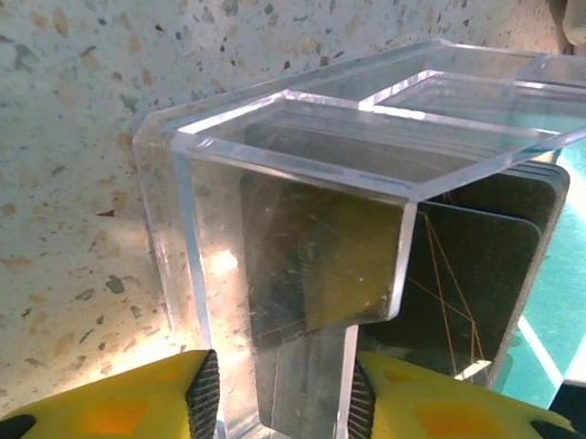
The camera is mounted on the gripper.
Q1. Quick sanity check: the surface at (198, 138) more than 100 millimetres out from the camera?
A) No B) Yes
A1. A

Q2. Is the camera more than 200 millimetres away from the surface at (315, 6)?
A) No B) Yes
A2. A

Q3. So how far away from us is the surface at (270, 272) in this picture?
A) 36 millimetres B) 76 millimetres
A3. B

